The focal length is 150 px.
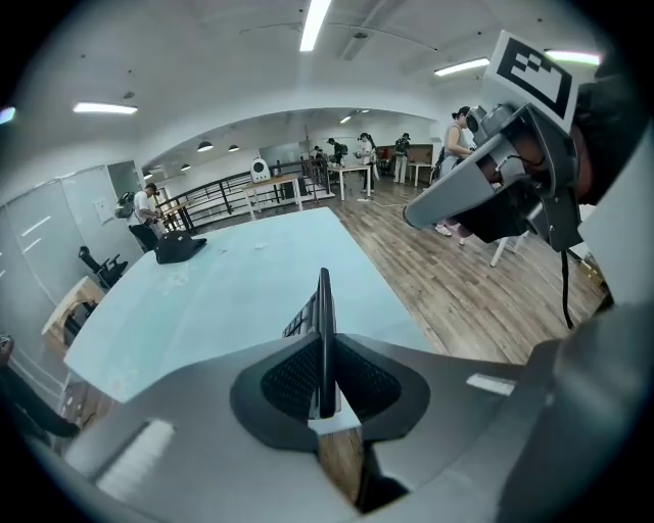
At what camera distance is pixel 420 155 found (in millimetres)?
4328

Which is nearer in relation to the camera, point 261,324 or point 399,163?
point 261,324

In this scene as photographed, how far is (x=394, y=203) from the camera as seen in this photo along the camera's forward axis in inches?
118.51

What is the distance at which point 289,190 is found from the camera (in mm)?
3948

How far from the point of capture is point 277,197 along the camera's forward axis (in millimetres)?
3488

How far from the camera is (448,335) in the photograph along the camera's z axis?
847 mm

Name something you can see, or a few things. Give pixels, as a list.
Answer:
- calculator (323,321)

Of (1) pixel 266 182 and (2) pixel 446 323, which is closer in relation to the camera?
(2) pixel 446 323

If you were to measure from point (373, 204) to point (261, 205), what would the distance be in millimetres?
2665

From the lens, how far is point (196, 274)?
40.3cm

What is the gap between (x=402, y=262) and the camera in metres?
1.530

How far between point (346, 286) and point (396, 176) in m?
5.585

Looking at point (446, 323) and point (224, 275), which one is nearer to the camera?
point (224, 275)

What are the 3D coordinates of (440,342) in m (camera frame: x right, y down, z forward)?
(0.774, 0.571, 0.824)

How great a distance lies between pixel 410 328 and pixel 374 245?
1686mm

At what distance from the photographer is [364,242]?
6.214ft

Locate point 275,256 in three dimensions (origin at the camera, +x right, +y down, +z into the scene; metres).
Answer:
(-0.150, -0.005, 0.440)

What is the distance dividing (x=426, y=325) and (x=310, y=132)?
574.1 cm
